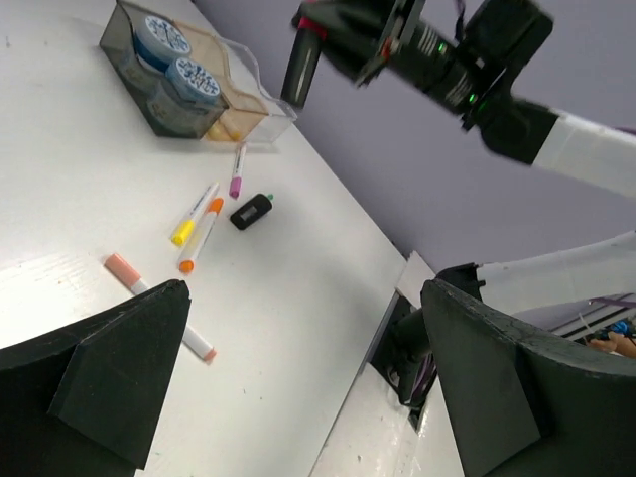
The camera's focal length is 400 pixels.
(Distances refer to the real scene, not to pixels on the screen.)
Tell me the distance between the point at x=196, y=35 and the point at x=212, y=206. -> 27.2 cm
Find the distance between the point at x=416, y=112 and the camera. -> 75.1 cm
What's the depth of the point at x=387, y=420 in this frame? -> 46.4 cm
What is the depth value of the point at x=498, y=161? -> 72.5 cm
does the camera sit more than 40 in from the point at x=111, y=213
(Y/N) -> N
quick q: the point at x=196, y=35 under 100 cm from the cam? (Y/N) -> Y
